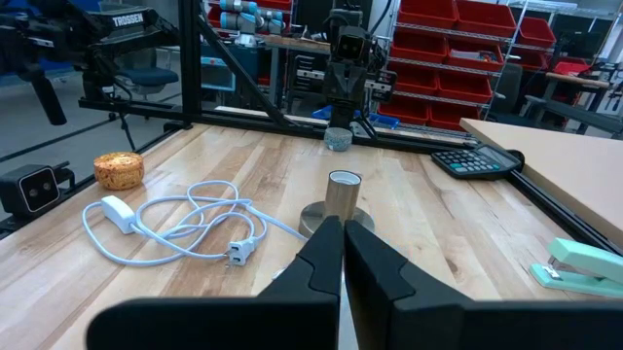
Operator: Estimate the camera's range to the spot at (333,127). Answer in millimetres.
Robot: 704 millimetres from the camera.
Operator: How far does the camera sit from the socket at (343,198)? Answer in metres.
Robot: Depth: 0.376 metres.
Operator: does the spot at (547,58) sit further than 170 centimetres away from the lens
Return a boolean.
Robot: True
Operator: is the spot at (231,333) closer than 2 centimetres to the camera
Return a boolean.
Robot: False
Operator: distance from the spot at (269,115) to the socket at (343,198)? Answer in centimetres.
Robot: About 43.5 centimetres.
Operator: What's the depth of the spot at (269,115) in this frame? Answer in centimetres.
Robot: Looks like 75.0 centimetres.
